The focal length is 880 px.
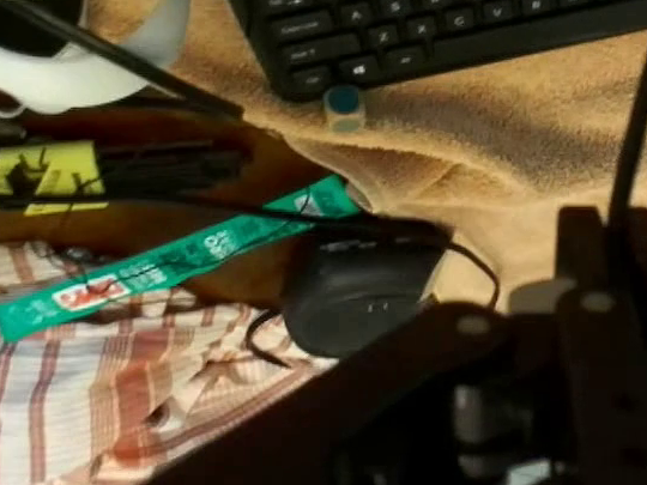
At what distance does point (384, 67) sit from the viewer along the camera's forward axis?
17.29 inches

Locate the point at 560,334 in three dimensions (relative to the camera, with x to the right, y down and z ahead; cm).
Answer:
(3.2, 1.3, 11.7)

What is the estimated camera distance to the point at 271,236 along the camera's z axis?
540mm

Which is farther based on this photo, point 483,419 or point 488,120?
point 488,120

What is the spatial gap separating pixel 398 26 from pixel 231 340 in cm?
31.9

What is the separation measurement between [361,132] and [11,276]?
0.250 meters

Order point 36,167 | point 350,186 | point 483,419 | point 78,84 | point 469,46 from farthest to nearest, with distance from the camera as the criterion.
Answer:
point 350,186
point 36,167
point 469,46
point 78,84
point 483,419

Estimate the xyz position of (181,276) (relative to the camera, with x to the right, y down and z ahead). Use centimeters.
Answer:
(-8.6, 2.0, 56.3)

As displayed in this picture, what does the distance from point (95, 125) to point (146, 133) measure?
0.026 meters

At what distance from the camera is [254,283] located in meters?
0.618

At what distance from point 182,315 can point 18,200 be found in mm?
167

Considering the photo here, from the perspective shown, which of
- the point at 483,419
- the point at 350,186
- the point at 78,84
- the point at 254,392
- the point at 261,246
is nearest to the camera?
the point at 483,419

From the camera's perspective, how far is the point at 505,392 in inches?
4.74

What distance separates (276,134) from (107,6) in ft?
0.388

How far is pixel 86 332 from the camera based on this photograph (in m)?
0.609

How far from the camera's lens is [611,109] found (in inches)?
18.85

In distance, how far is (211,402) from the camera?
0.702m

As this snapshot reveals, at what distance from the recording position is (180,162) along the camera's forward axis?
489 mm

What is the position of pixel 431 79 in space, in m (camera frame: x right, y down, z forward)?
(0.058, -0.088, 0.465)

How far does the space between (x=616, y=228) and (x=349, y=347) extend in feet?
1.563

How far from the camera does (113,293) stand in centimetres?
57.5

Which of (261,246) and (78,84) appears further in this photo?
(261,246)
